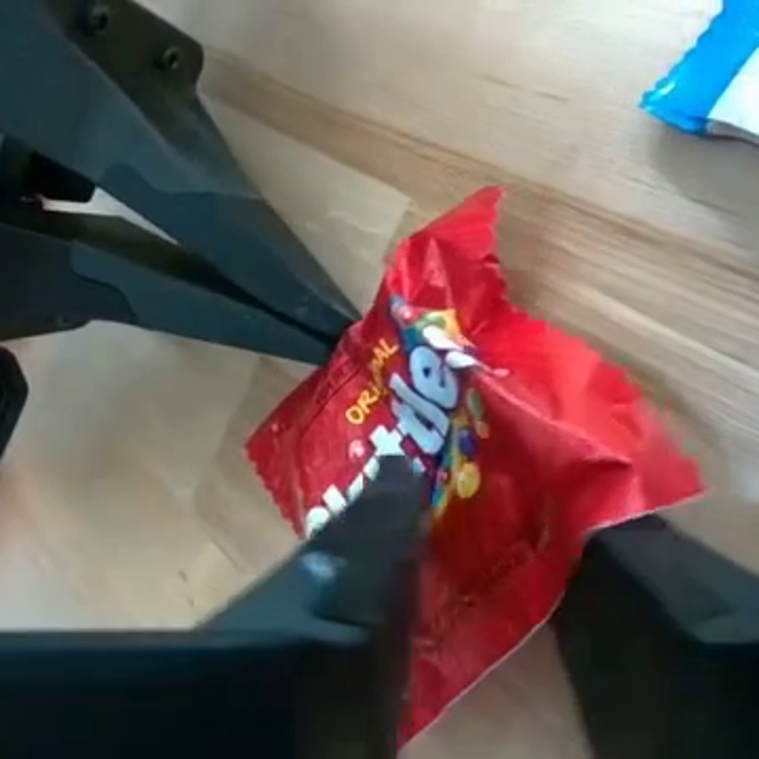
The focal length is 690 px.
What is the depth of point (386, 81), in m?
0.139
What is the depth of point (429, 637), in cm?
10.6
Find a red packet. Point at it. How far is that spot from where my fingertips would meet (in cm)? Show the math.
Where the fingertips would meet: at (490, 492), depth ~ 10.9 cm
Red packet: at (460, 386), depth ~ 10.0 cm
Ahead = object depth - fingertip depth = 10.0 - 10.9 = -0.9 cm
Right of the fingertips ~ -0.5 cm
Down from the fingertips ~ -1.7 cm
Total distance = sqrt(ahead**2 + right**2 + down**2) = sqrt((-0.9)**2 + (-0.5)**2 + (-1.7)**2) = 2.0 cm
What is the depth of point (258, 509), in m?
0.148
